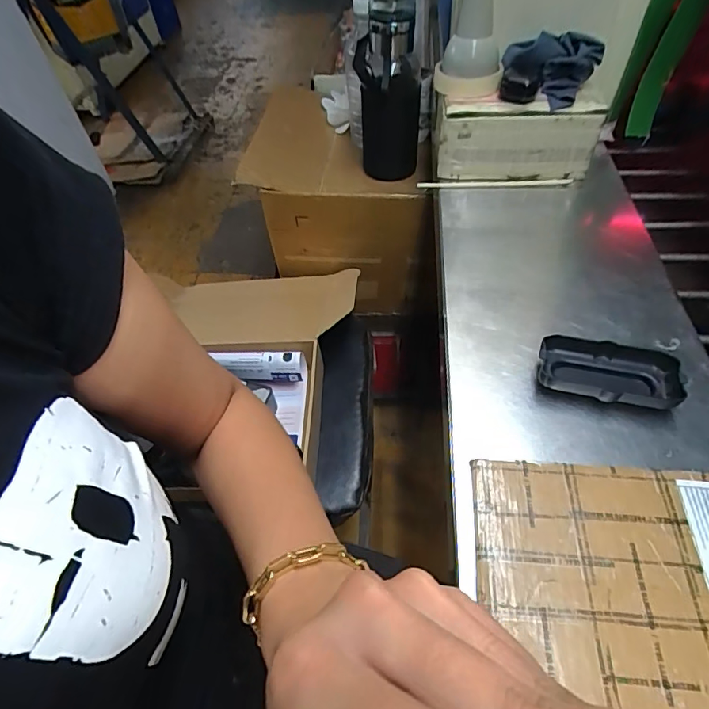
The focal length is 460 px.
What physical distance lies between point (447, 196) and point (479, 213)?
0.05 m

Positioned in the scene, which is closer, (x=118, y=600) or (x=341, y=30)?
(x=118, y=600)

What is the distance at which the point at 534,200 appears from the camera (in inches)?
23.93

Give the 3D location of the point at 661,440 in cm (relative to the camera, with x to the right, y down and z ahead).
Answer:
(24.8, 6.9, 36.6)

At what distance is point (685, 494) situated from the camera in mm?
334

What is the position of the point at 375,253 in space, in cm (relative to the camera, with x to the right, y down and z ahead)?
(4.1, -18.8, 84.9)

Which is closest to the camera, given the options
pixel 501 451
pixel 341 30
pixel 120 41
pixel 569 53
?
pixel 501 451

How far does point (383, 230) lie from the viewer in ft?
2.65

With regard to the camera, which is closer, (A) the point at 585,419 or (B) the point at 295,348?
(A) the point at 585,419

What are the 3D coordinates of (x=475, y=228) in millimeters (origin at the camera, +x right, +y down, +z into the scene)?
(175, -181, 657)

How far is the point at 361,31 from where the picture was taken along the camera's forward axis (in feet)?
2.35

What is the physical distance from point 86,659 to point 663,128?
35.74 inches

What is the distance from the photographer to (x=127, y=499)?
0.20m

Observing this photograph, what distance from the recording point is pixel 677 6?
55.5cm

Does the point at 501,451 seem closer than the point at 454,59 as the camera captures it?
Yes

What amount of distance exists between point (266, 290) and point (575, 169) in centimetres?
54.2

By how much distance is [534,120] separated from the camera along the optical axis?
21.87 inches

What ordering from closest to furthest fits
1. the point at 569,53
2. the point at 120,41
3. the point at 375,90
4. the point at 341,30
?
the point at 569,53 < the point at 375,90 < the point at 341,30 < the point at 120,41

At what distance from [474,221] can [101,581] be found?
23.93 inches

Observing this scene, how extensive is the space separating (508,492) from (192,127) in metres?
2.77

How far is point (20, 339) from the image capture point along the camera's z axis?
164 mm

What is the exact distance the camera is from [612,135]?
0.65 meters

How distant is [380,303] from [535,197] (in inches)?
16.20
